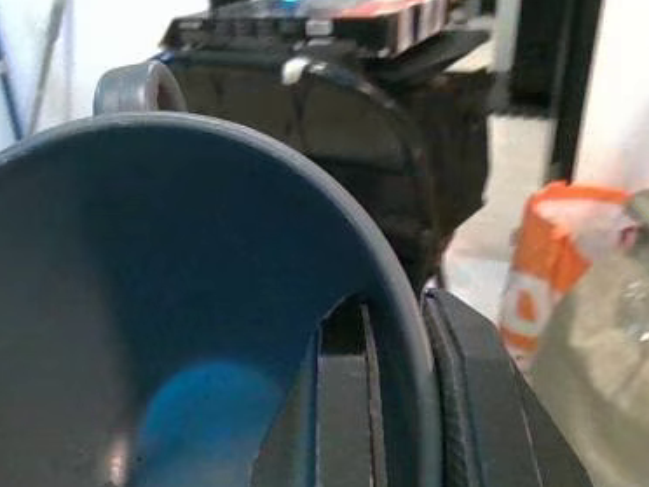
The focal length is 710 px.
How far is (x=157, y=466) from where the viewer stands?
145 millimetres

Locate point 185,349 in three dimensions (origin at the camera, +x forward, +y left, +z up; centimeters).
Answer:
(14.2, 2.8, -2.1)

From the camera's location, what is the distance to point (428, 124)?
87.4cm

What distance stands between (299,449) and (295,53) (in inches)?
31.73

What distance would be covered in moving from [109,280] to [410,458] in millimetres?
70

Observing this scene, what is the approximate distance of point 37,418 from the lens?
0.463 ft

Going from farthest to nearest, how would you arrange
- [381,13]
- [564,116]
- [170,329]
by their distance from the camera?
[564,116]
[381,13]
[170,329]

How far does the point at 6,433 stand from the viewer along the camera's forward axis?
0.450 feet

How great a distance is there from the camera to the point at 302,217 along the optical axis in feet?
0.338

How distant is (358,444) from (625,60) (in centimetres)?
124.9

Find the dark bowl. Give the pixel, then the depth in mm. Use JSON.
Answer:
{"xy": [89, 409], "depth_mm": 145}

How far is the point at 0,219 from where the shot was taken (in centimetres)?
11.5

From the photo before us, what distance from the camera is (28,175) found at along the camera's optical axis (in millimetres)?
111

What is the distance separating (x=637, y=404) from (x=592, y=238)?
375 millimetres

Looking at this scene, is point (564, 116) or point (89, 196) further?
point (564, 116)

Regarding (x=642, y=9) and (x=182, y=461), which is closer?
(x=182, y=461)

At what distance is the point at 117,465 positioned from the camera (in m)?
0.146

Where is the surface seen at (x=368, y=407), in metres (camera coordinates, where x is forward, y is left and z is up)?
(0.075, -0.005, -0.017)
